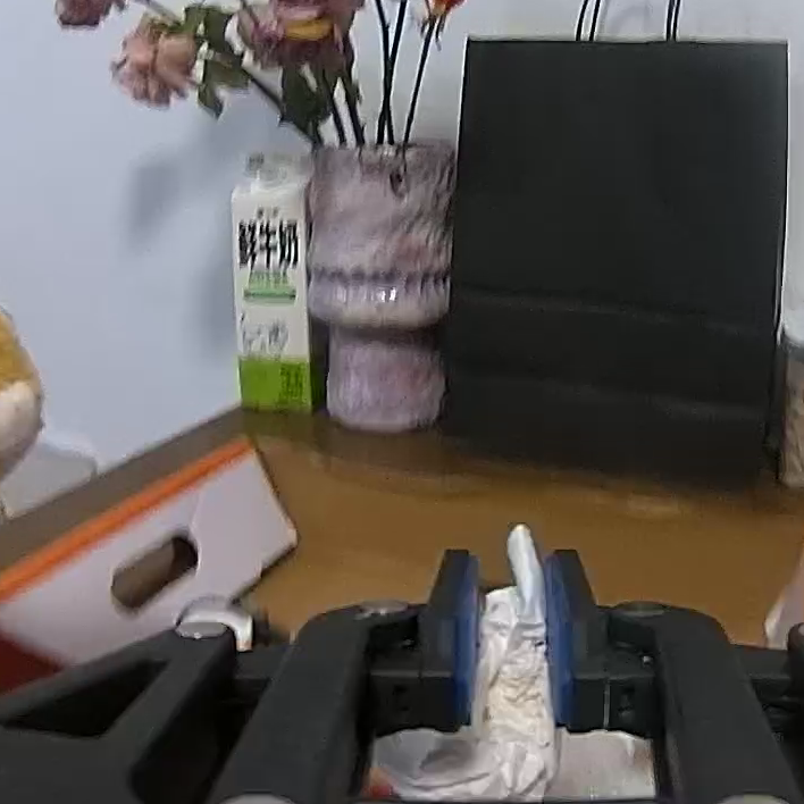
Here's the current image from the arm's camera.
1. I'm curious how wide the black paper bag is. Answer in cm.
around 25.4 centimetres
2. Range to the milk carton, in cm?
around 74.7 centimetres
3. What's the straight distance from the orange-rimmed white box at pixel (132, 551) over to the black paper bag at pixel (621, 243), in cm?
around 39.5 centimetres
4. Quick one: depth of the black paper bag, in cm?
around 61.1 centimetres
